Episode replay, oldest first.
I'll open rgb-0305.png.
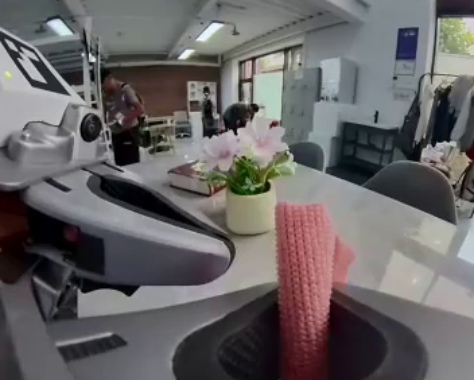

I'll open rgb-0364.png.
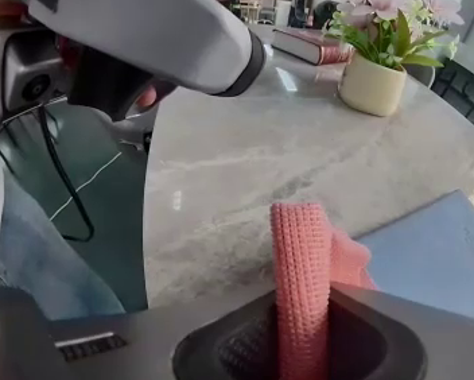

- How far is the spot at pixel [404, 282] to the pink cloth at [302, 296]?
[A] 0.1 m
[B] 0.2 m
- A
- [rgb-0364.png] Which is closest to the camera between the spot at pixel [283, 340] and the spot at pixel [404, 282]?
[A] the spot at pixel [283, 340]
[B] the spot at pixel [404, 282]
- A
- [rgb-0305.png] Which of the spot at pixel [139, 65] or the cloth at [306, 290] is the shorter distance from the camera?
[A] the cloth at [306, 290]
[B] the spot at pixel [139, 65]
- A
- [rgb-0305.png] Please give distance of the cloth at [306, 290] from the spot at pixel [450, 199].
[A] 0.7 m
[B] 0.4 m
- A
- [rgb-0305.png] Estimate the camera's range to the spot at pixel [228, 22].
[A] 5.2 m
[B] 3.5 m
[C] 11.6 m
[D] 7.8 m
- B
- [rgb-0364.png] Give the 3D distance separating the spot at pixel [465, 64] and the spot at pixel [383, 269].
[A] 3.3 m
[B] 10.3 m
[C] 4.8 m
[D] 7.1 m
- A
